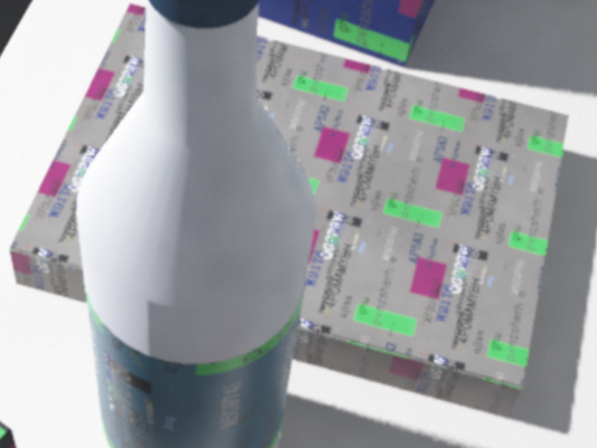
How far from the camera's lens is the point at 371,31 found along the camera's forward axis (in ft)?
2.185

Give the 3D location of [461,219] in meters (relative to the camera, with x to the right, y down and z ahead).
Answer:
(0.079, -0.002, 0.586)

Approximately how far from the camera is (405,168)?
1.971 feet

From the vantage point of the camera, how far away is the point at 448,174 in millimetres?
601

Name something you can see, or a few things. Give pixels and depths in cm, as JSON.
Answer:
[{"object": "bottle", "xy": [196, 234], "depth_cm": 35.5}]

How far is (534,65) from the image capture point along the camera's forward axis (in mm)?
689

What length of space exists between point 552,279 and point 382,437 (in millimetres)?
126

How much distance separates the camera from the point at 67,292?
57.5cm

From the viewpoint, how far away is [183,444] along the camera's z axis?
45.1 centimetres

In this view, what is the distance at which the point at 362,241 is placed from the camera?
57.4 centimetres

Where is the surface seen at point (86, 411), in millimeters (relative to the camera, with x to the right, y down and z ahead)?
(-95, 84, 548)

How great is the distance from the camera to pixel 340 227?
1.896ft
